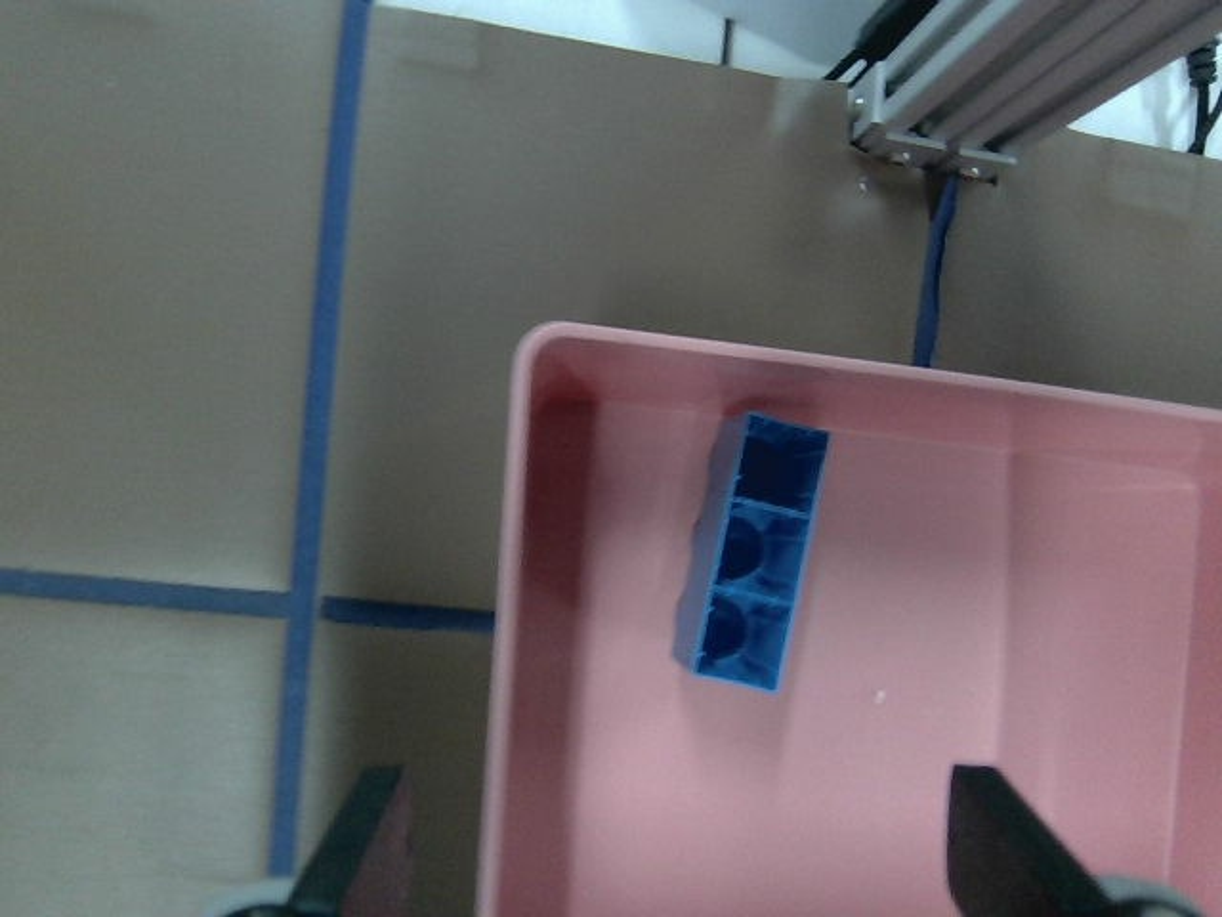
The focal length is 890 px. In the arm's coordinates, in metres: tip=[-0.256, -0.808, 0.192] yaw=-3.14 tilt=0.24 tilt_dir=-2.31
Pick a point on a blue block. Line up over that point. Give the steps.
Blue block: pixel (766, 469)
Spot straight below the gripper: (571, 636)
Offset right in the picture ≈ 0.070 m
Offset up in the picture ≈ 0.065 m
Picture right, in the arm's axes = (cos(yaw), sin(yaw)) = (cos(-3.14), sin(-3.14)) = (-1.000, -0.002)
Picture up, in the arm's axes = (-sin(yaw), cos(yaw)) = (0.002, -1.000)
Move = offset right × picture right + offset up × picture up = 0.070 × (-1.000, -0.002) + 0.065 × (0.002, -1.000) = (-0.070, -0.065) m
Target = tip + move = (-0.256, -0.808) + (-0.070, -0.065) = (-0.326, -0.873) m
Length of the move = √((-0.070)² + (-0.065)²) = 0.096 m
Already lined up (within 0.02 m)? 0.096 ≥ 0.02, so no
